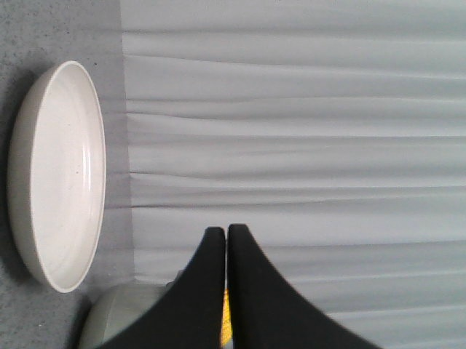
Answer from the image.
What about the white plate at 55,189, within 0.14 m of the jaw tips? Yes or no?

No

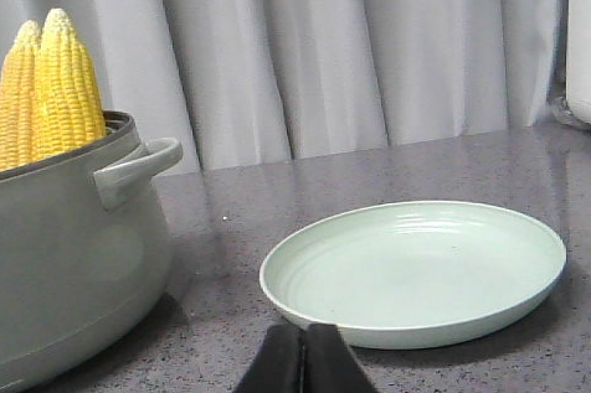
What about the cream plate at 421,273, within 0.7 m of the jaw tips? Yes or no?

Yes

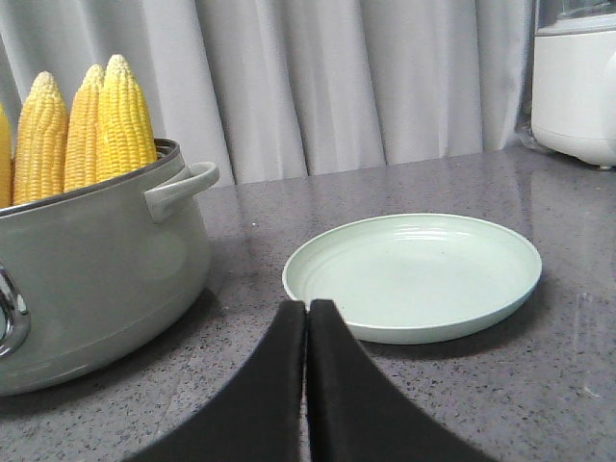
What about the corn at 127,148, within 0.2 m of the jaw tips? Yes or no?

No

